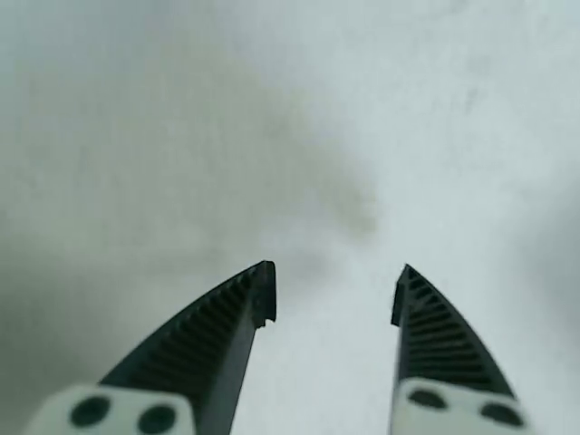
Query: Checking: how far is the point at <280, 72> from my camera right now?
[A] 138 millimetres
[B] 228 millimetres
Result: A
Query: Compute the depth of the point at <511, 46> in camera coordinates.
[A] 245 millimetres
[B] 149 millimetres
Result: B
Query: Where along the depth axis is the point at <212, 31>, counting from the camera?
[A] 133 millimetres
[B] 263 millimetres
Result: A
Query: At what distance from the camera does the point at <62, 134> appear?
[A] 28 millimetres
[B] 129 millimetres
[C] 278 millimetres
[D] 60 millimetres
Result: B
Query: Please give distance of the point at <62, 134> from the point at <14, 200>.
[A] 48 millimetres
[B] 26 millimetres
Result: B
